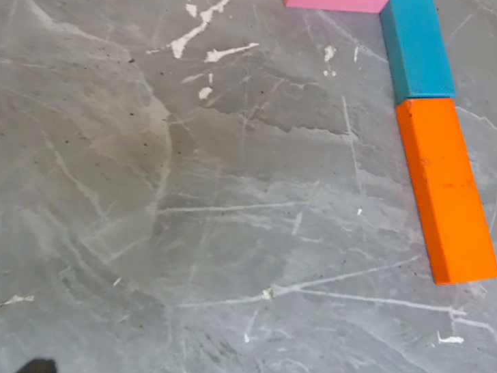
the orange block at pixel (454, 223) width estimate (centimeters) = 3.2
